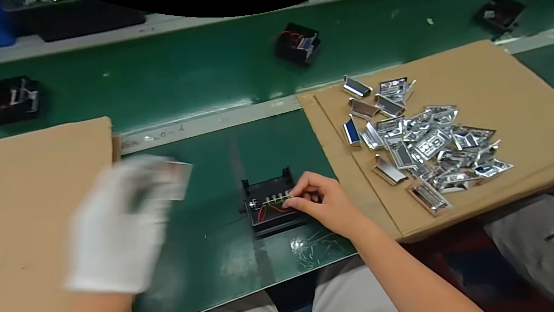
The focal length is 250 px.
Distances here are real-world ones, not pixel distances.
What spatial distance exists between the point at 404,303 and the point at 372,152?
244 millimetres

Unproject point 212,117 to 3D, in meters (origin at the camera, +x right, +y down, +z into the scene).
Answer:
(-0.133, -0.079, 0.507)

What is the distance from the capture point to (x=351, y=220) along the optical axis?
357mm

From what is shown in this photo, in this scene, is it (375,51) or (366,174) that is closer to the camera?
(366,174)

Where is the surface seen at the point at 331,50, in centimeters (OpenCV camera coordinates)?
(24.5, -47.2, 110.4)

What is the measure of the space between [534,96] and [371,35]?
593mm

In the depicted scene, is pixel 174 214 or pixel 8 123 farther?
pixel 8 123

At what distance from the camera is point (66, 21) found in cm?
59.6

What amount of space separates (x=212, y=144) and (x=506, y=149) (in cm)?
83.9

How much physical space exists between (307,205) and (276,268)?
113mm

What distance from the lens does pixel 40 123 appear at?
0.605 meters

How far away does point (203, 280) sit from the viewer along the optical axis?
427mm

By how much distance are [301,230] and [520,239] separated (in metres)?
0.619

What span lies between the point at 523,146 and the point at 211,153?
0.827 metres

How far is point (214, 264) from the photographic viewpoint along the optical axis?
448 mm

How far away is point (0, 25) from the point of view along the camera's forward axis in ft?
1.764

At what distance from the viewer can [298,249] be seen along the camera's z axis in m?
0.395

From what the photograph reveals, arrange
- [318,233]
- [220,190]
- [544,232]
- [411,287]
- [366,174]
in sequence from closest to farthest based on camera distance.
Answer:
1. [411,287]
2. [318,233]
3. [366,174]
4. [220,190]
5. [544,232]

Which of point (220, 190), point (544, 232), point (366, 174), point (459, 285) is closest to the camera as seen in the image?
point (366, 174)

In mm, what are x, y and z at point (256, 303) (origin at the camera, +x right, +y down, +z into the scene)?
(-47, 331, 551)

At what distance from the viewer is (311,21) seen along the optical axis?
1.044 m

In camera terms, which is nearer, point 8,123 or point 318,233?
point 318,233

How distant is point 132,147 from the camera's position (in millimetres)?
479
